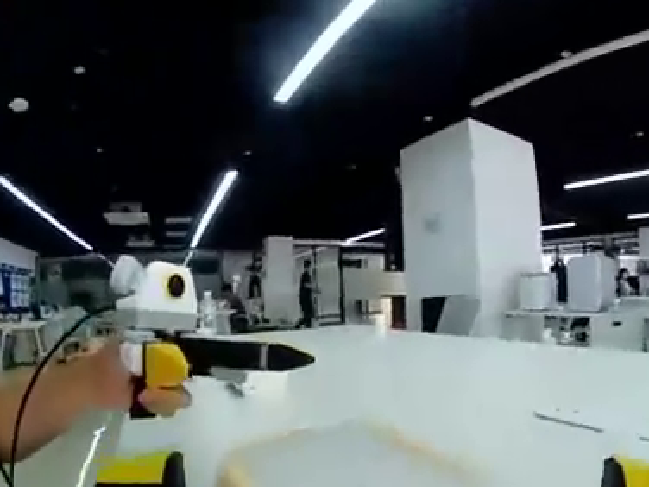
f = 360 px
Tell me the distance between the camera and point x=475, y=375. Round it. Reply in plain English.
Maybe 0.7 m.

I want the one farther from the camera, point x=430, y=399 or point x=494, y=303. Reply in plain English.
Probably point x=494, y=303.

Which is nearer to the camera, would you say: point x=554, y=277 or point x=325, y=92? Reply in plain English.
Point x=554, y=277 is closer.

Distance of point x=282, y=56 from camera < 5 m? Write 1 for yes and 0 for no.
1

